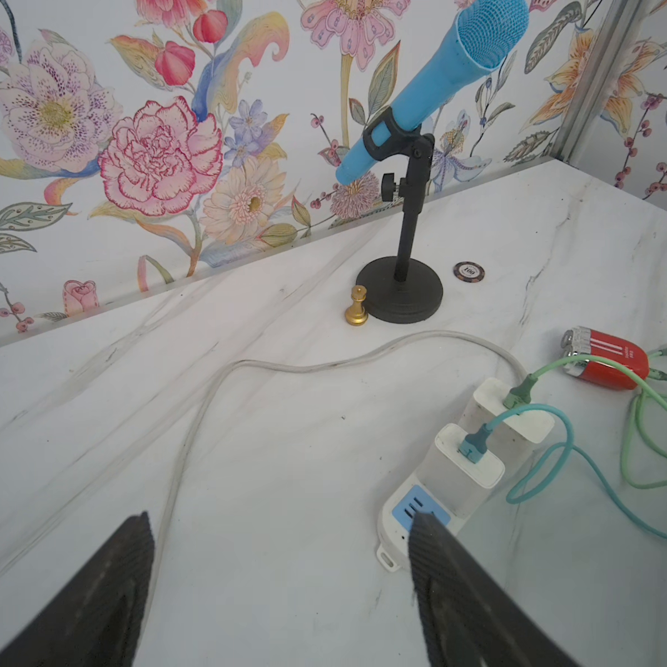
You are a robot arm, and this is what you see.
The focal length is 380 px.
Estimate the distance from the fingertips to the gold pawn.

Approximately 38.6 cm.

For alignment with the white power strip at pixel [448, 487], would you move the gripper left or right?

Right.

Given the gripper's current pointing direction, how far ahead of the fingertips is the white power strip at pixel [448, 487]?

Approximately 13.9 cm.

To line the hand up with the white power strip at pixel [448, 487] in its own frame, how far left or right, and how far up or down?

Right: 12.7 cm / down: 14.4 cm.

